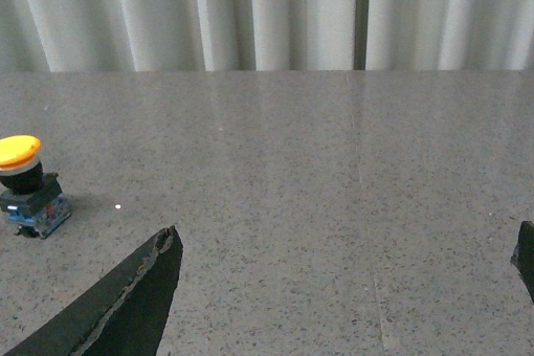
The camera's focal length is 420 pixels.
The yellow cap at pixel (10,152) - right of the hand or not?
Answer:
No
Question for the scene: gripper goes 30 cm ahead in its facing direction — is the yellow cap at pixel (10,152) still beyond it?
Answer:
No
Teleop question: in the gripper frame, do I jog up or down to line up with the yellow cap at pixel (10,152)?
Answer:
Down
